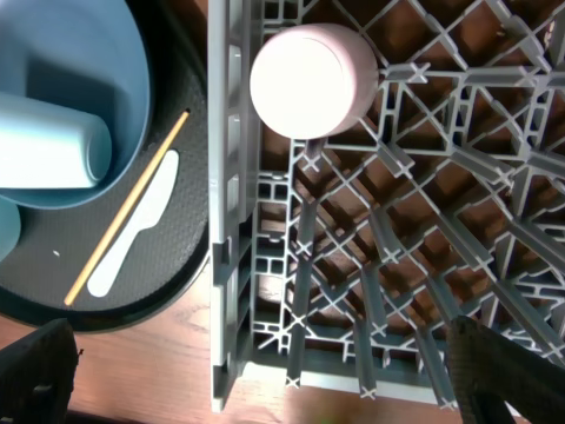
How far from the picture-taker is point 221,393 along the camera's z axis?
281 millimetres

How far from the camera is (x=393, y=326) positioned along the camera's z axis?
0.349m

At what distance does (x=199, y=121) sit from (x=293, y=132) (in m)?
0.130

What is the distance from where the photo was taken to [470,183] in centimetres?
30.3

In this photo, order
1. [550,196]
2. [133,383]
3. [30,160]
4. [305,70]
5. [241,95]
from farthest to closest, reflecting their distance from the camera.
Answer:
[133,383] > [550,196] > [30,160] > [241,95] > [305,70]

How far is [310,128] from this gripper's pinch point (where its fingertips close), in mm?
137

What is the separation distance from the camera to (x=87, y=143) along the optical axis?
0.276m

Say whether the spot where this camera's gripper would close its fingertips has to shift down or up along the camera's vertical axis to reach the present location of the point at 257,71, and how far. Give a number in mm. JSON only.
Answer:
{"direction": "up", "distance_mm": 108}

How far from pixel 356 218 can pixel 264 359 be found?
0.510ft

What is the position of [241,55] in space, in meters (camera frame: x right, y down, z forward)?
(-0.025, -0.097, 0.235)

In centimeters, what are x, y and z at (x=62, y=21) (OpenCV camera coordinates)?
(-17.6, -15.3, 29.4)

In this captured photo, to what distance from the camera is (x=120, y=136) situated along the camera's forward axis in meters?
0.316

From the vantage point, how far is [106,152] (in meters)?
0.305

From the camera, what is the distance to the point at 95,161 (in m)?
0.289

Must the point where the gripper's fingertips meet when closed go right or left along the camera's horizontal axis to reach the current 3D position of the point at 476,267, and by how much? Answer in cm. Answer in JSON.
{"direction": "right", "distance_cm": 12.0}

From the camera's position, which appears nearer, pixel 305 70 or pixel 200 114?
pixel 305 70

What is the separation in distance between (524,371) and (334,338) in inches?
11.44

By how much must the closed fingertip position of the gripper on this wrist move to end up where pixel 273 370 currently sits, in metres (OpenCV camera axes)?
(-0.003, 0.111, 0.255)

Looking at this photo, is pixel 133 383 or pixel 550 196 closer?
pixel 550 196

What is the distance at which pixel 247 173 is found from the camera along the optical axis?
0.281 m

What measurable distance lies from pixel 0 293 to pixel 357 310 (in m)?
0.369

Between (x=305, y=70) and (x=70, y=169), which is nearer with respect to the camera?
(x=305, y=70)

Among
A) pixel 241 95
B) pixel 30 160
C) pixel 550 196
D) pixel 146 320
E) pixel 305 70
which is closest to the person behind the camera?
pixel 305 70

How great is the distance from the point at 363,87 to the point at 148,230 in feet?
0.759

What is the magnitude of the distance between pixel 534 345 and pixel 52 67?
0.463 m

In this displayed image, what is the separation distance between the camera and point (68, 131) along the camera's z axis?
10.63 inches

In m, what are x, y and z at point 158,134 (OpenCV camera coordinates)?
(-0.105, -0.065, 0.317)
